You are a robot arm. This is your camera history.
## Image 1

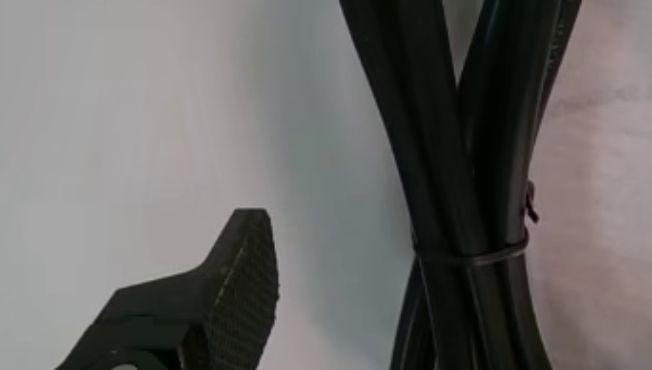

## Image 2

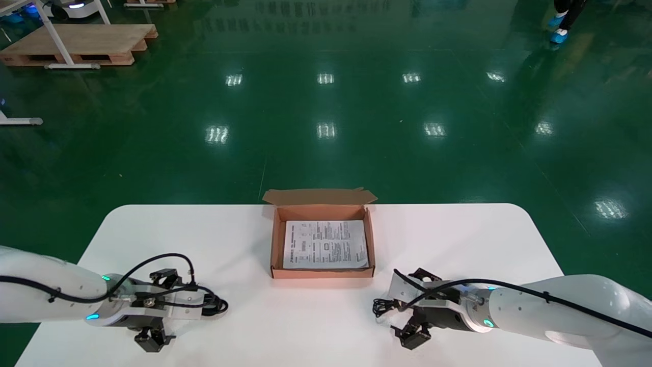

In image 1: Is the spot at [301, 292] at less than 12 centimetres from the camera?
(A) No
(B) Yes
(A)
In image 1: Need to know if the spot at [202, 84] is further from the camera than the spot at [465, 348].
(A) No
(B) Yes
(B)
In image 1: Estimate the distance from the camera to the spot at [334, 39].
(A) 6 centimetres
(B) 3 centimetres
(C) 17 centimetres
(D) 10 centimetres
(C)
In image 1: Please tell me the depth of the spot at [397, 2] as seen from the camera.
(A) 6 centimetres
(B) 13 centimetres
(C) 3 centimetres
(B)
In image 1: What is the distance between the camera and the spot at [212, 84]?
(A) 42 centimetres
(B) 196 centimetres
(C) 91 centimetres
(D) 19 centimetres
(D)
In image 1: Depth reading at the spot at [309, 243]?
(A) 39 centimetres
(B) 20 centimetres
(B)
